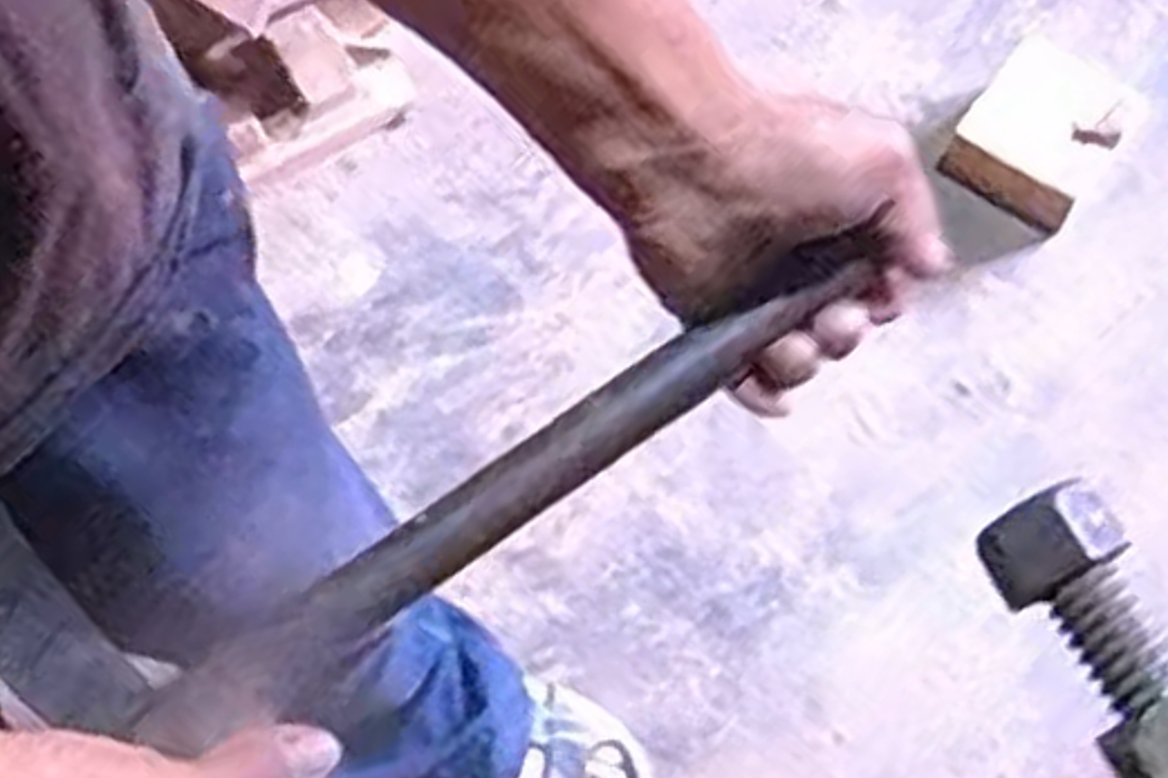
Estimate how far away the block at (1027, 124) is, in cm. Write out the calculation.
Opposite edges: (1088, 62), (992, 208)
Real span ~ 15.7 cm
Span in pixels = sqrt((1088 - 992)**2 + (208 - 62)**2) = 175 px
Focal length ~ 1480 px
Depth = focal length * real span / span in pixels = 1480 * 15.7 / 175 = 132.8 cm
